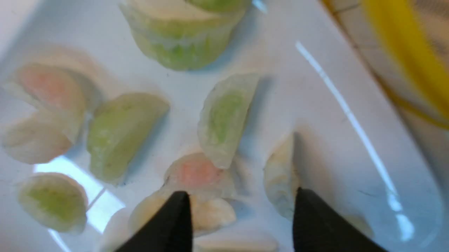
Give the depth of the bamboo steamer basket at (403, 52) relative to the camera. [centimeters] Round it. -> 11 centimeters
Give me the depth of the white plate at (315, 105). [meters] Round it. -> 0.17 meters
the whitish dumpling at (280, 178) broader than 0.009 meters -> yes
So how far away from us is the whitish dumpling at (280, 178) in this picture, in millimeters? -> 180 millimeters
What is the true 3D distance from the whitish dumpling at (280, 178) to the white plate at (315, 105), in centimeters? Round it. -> 5 centimeters
